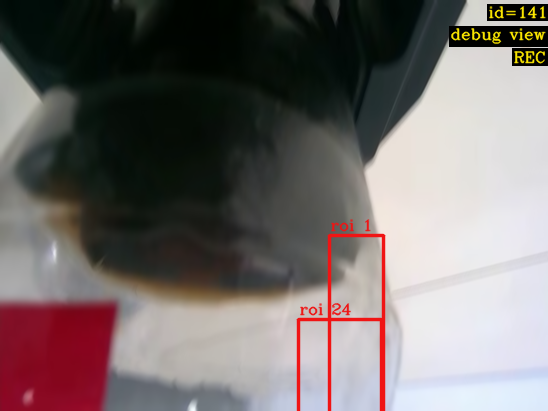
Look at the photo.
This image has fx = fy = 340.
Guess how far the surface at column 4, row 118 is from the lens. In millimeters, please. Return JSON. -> {"result_mm": 128}
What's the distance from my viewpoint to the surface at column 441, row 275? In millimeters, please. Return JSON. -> {"result_mm": 242}
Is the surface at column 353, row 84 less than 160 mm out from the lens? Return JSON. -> {"result": true}
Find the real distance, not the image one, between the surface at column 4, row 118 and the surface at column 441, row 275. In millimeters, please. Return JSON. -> {"result_mm": 267}
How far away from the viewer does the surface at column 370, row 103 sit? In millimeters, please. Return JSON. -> {"result_mm": 67}
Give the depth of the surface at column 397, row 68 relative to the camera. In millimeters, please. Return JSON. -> {"result_mm": 61}
